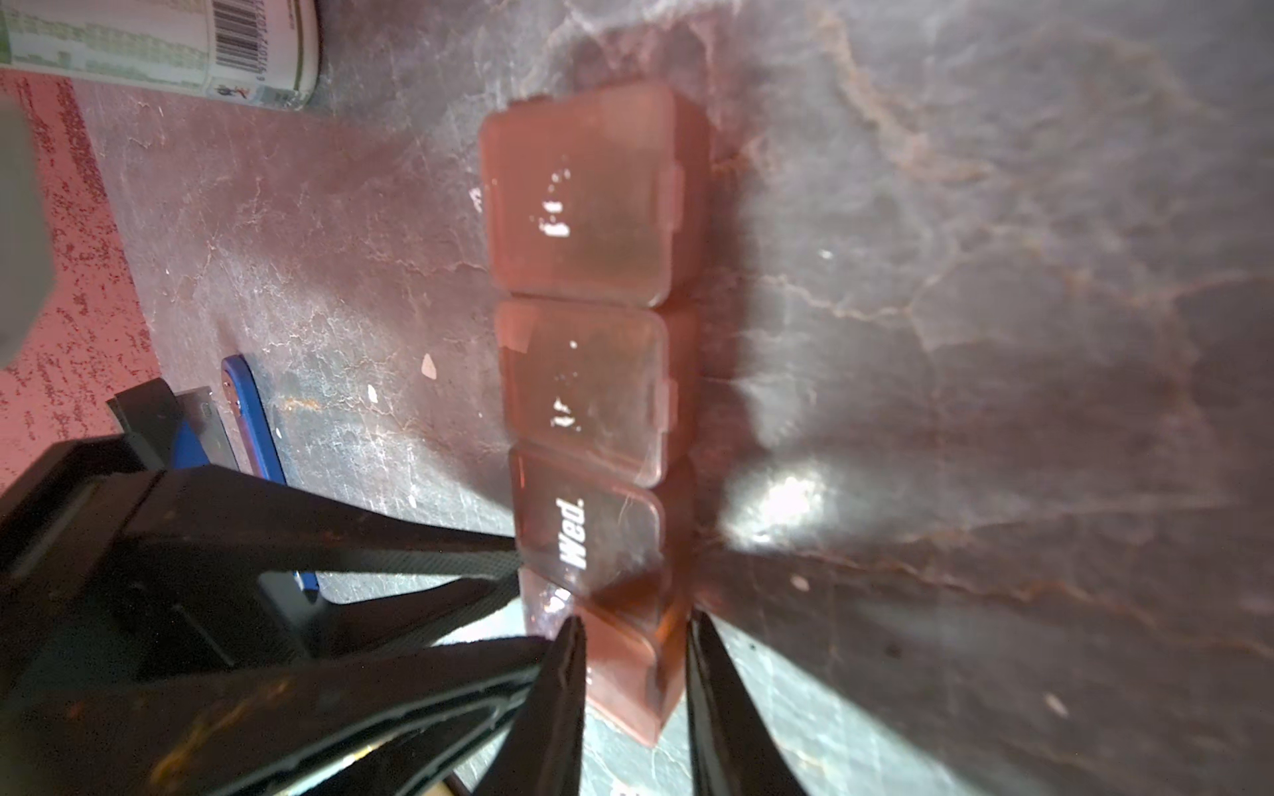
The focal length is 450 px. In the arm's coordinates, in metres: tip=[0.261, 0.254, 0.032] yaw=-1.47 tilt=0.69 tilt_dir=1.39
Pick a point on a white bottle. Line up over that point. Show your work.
White bottle: pixel (236, 51)
Going straight down, the gripper lands at: (624, 642)
Offset right in the image: about -0.131 m
Offset up in the image: about 0.125 m
Image right, in the arm's axes = (cos(yaw), sin(yaw)) = (cos(-1.47), sin(-1.47)) = (0.101, -0.995)
Image up, in the arm's axes = (-sin(yaw), cos(yaw)) = (0.995, 0.101)
Move = offset right * image right + offset up * image up = -0.131 * (0.101, -0.995) + 0.125 * (0.995, 0.101) = (0.111, 0.143) m
Goal = tip + move = (0.261, 0.254) + (0.111, 0.143) = (0.372, 0.397) m
Length of the move = sqrt(0.111^2 + 0.143^2) = 0.181 m
Lined up before moving (within 0.02 m)? 0.181 >= 0.02, so no
